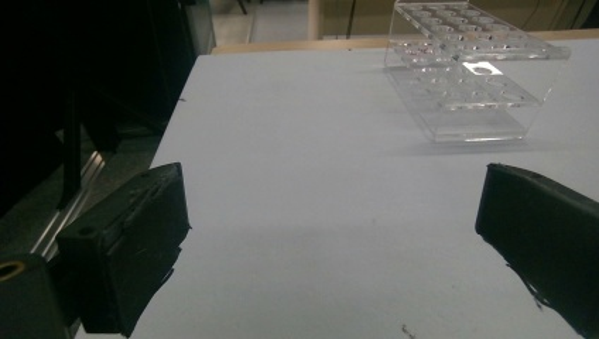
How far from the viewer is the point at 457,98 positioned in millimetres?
239

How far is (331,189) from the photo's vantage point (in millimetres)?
210

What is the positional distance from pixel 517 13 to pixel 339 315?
1841 millimetres

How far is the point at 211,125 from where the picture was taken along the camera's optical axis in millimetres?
273

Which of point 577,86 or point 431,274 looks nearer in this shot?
point 431,274

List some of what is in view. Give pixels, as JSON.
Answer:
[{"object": "clear rack", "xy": [466, 78]}]

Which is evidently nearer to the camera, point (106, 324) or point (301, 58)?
point (106, 324)

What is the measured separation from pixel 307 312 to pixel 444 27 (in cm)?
25.3

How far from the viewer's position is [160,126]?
127.9cm

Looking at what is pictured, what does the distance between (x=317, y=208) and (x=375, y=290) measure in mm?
62

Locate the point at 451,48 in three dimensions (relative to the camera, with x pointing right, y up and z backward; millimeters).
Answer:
(109, 87, -219)

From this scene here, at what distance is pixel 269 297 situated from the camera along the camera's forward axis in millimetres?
152

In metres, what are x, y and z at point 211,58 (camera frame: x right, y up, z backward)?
(-0.113, 0.143, -0.394)

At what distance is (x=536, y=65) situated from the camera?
8.87 inches

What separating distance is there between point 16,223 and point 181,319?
4.081 ft

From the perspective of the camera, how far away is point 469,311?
0.480 ft

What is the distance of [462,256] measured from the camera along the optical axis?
16.9cm

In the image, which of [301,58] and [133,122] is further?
[133,122]
